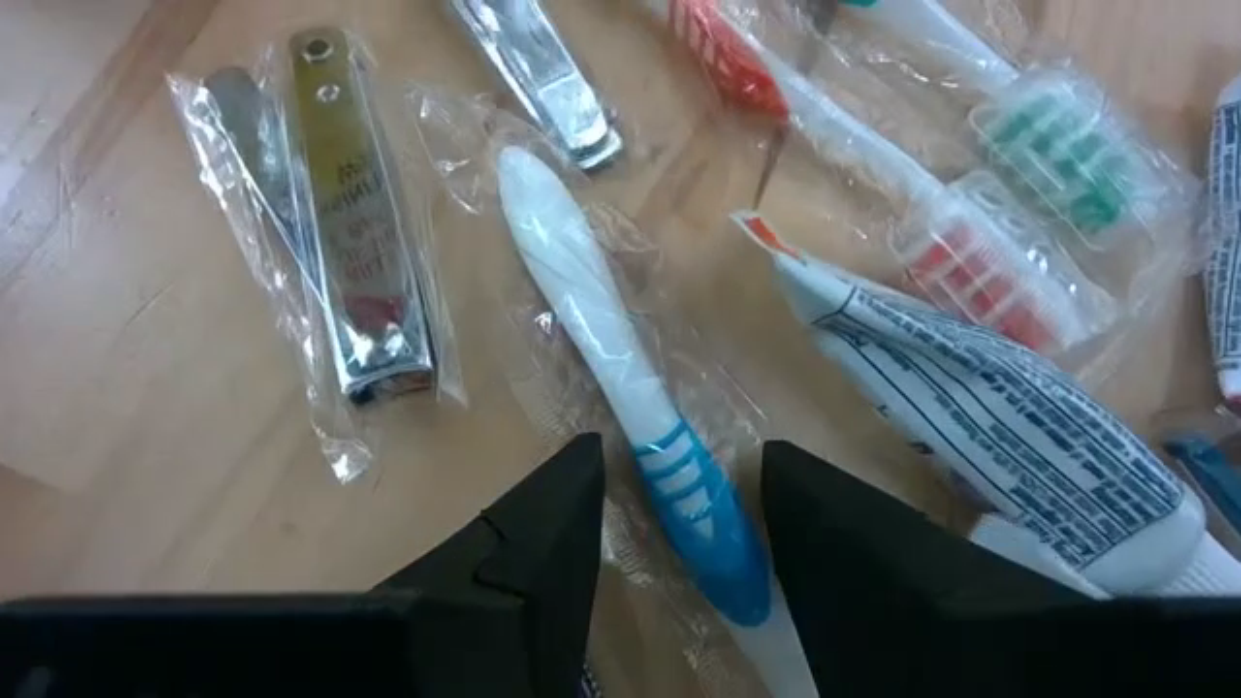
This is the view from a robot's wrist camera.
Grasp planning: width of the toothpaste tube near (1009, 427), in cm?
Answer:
2.1 cm
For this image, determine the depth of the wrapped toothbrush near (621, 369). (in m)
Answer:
0.110 m
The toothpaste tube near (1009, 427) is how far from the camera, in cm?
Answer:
9.6 cm
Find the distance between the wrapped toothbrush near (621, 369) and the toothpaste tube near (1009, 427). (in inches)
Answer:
2.4 in
